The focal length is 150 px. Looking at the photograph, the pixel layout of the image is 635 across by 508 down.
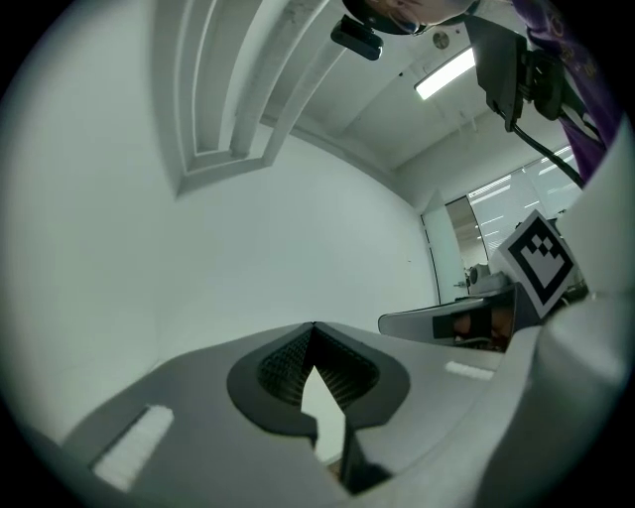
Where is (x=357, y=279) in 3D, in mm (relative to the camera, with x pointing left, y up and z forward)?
(-317, -207, 1138)

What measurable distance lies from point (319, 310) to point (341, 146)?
2.19 meters

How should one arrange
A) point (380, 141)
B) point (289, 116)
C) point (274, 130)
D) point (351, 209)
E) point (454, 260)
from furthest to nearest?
point (380, 141) → point (454, 260) → point (351, 209) → point (274, 130) → point (289, 116)

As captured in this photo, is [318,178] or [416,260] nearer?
[318,178]

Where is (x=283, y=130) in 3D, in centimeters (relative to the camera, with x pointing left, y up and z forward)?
(21.2, 77.2, 77.6)

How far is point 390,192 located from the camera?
198.4 centimetres

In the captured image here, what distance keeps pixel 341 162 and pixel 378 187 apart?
631mm

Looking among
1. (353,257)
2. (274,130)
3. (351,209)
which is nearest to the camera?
(274,130)

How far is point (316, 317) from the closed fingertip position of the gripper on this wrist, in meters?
0.83

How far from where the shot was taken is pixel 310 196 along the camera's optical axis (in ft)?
3.66

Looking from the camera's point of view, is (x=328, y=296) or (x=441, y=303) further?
(x=441, y=303)

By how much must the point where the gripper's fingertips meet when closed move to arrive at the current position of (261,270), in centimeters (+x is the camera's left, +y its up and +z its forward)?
(30.9, -4.1, 66.9)

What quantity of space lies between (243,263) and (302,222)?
472 millimetres

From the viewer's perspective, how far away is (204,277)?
61.7 centimetres

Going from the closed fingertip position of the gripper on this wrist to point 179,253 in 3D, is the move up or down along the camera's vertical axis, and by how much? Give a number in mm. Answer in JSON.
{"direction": "up", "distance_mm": 51}

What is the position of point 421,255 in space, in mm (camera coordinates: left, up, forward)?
(-1556, -38, 1977)

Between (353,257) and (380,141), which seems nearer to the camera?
(353,257)

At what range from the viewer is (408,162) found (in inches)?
100.45

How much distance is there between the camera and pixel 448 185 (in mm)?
1919

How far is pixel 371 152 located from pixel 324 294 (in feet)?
9.12

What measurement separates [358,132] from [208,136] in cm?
236.0

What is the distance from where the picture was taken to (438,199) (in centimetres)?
168.2

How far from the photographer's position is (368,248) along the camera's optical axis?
1.32 metres

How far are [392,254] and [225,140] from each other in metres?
1.84

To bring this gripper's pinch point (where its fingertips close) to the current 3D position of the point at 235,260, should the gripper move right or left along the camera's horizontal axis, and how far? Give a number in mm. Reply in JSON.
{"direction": "left", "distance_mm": 430}

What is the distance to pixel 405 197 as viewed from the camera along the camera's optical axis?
2604 millimetres

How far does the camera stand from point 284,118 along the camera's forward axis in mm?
705
